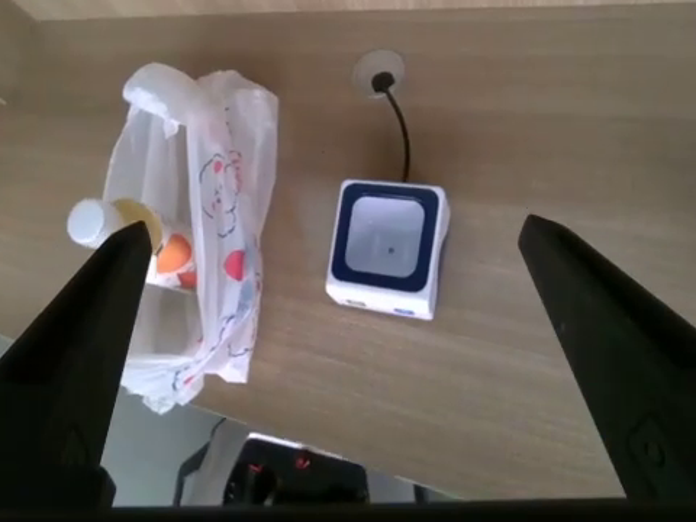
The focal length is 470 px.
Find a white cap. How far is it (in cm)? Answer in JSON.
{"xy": [94, 222], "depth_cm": 38.4}
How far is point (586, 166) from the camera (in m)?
0.417
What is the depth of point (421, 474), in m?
0.400
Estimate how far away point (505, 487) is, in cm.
37.8
